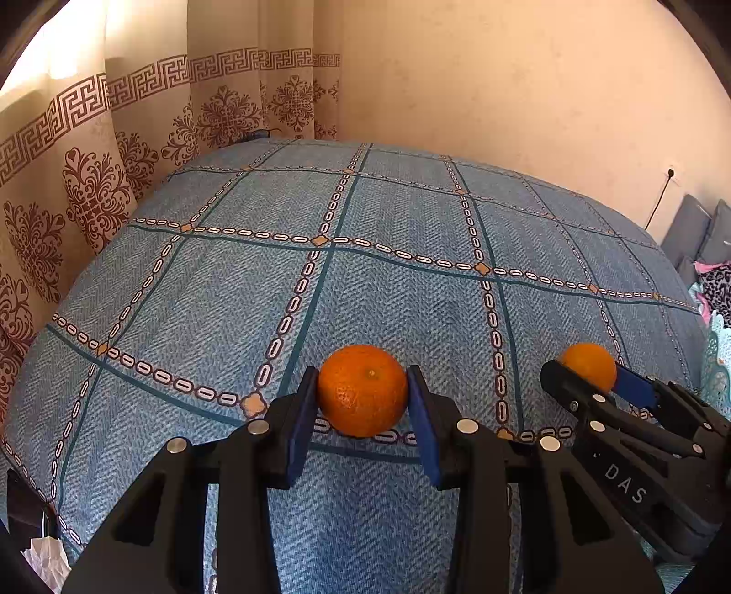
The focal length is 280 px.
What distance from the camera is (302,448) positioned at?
0.266 feet

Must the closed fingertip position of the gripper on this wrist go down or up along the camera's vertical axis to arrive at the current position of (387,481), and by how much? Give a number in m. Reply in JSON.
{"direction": "down", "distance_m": 0.045}

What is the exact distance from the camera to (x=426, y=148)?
90.5 centimetres

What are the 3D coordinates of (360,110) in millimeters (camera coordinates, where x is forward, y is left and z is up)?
(848, 8, 692)

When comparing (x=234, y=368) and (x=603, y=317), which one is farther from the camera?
(x=603, y=317)

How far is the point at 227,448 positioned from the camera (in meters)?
0.065

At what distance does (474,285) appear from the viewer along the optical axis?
0.192 m

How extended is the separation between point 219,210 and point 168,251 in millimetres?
65

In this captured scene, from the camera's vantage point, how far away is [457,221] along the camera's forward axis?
0.795 feet

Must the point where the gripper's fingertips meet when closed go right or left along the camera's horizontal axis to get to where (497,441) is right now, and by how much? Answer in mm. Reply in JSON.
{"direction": "right", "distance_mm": 40}

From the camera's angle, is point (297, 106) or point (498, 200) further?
point (297, 106)

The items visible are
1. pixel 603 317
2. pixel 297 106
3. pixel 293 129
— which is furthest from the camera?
pixel 293 129

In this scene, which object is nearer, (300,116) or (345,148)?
(345,148)

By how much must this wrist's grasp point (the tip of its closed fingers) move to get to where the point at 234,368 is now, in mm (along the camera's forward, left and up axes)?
(3, 67, 0)

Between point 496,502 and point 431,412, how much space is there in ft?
0.136

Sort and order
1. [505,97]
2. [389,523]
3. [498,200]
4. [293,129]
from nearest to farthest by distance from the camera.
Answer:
1. [389,523]
2. [498,200]
3. [293,129]
4. [505,97]

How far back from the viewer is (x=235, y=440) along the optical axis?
0.228 feet

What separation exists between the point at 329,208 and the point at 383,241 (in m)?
0.063

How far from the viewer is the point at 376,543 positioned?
0.286 ft

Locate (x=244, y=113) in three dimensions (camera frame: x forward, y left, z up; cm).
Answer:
(40.6, 22.0, 35.2)

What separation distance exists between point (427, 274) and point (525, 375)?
0.096 m

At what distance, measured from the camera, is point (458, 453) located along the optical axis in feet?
0.227

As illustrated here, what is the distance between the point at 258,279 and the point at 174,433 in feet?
0.360

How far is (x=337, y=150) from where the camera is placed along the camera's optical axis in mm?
355

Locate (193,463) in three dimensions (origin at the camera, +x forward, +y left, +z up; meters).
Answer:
(0.061, 0.049, -0.047)

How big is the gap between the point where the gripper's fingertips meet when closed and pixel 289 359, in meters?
0.039

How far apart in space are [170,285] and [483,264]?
23.8 centimetres
